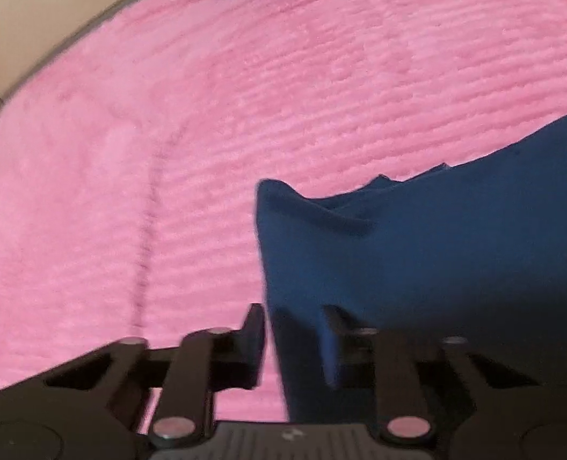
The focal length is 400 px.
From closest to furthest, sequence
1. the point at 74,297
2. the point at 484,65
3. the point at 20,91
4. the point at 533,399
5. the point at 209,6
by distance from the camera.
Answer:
the point at 533,399 → the point at 484,65 → the point at 74,297 → the point at 209,6 → the point at 20,91

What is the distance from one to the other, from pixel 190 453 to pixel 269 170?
0.27 m

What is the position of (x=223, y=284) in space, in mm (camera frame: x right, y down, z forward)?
(-42, 38, 275)

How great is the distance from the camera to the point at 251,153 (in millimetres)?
329

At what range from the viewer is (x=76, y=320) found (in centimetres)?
33.7

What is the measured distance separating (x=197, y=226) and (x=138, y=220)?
0.08m

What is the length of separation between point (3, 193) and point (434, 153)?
0.73 metres

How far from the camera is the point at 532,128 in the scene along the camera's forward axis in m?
0.22

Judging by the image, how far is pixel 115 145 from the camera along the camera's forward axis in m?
0.46

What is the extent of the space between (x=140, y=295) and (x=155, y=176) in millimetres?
129

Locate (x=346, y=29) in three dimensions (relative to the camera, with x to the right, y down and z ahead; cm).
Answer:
(6.3, -20.5, 36.7)

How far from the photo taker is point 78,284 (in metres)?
0.36

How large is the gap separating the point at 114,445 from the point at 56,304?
0.38 meters

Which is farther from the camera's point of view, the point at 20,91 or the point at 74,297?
the point at 20,91

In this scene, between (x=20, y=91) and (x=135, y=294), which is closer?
(x=135, y=294)

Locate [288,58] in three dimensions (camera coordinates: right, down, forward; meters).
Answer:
(0.005, -0.176, 0.382)

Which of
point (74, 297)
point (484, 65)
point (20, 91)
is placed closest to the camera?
point (484, 65)

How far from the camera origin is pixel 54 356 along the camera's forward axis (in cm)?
33.0

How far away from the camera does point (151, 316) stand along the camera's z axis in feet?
0.97

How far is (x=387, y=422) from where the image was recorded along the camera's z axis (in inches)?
2.42

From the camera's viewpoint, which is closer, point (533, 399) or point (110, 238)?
point (533, 399)

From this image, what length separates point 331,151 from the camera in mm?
288

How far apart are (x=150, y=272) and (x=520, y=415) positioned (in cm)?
30.4
